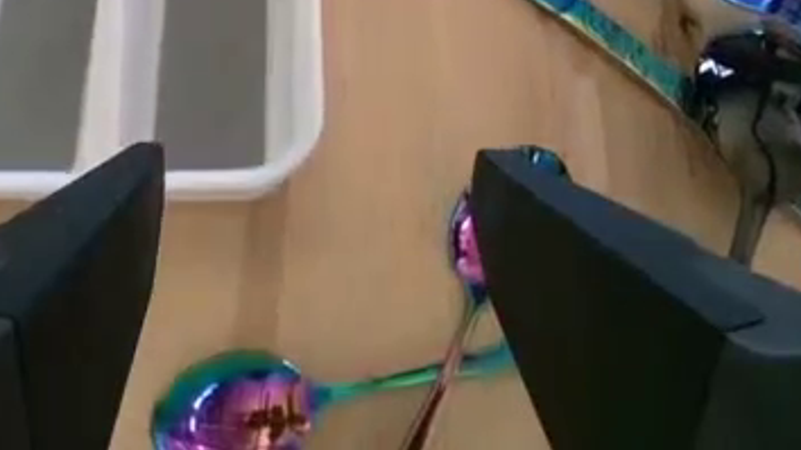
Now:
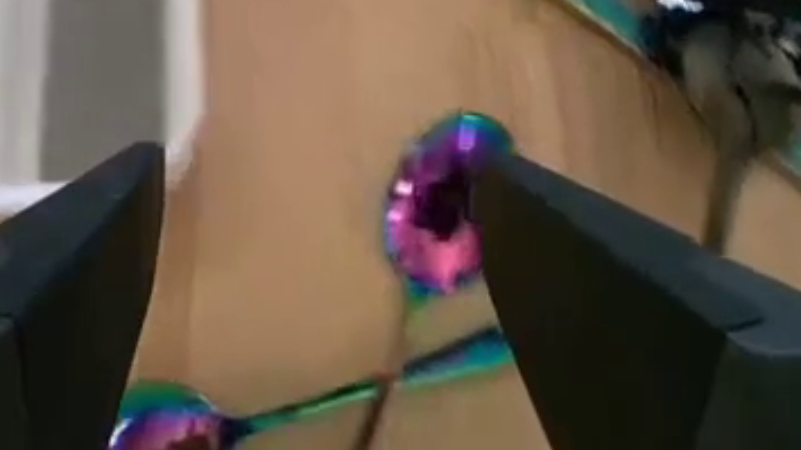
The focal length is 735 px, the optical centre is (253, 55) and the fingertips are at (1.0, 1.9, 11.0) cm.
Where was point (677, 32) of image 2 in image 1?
[712, 94]
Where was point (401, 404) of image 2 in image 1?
[458, 389]
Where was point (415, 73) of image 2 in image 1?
[487, 109]
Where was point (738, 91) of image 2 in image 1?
[763, 148]
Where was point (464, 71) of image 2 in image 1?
[529, 111]
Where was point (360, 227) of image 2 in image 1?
[429, 235]
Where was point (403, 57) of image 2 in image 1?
[475, 94]
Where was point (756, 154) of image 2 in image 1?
[775, 205]
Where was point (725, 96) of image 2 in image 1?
[750, 151]
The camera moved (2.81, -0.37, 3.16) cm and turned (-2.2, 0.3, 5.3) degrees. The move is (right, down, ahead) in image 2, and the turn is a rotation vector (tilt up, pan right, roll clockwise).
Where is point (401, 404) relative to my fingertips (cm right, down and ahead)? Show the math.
Match in image 1: (458, 389)
Lens distortion: small
Corrected for the turn = (458, 389) rotated by (2.2, -0.3, -5.3) degrees = (479, 335)
Shift in x = 479 - 401 = 78 px
Pixels from centre = 479 - 253 = 226 px
Depth = (focal length * move right - pixels from centre * move ahead) / shift = (735 * 2.81 - 226 * 3.16) / 78 = (2065.35 - 714.16) / 78 = 1351.19 / 78 = 17.3 cm
Right of the camera = (x - centre x) * depth / focal length = (401 - 253) * 17.3 / 735 = 3.5 cm
Down from the camera = (y - centre y) * depth / focal length = (404 - 55) * 17.3 / 735 = 8.2 cm
Offset = (right, down, depth) - fingertips = (3.5, 8.2, 17.3) - (1.0, 1.9, 11.0) = (2.5, 6.3, 6.3) cm
Would closing now pinch that exact spot? no
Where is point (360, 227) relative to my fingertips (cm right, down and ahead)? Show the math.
Match in image 1: (429, 235)
Lens distortion: small
Corrected for the turn = (429, 235) rotated by (2.2, -0.3, -5.3) degrees = (438, 189)
Shift in x = 438 - 360 = 78 px
Pixels from centre = 438 - 253 = 185 px
Depth = (focal length * move right - pixels from centre * move ahead) / shift = (735 * 2.81 - 185 * 3.16) / 78 = (2065.35 - 584.6) / 78 = 1480.75 / 78 = 19.0 cm
Right of the camera = (x - centre x) * depth / focal length = (360 - 253) * 19.0 / 735 = 2.8 cm
Down from the camera = (y - centre y) * depth / focal length = (227 - 55) * 19.0 / 735 = 4.4 cm
Offset = (right, down, depth) - fingertips = (2.8, 4.4, 19.0) - (1.0, 1.9, 11.0) = (1.8, 2.5, 8.0) cm
Would closing now pinch that exact spot? no
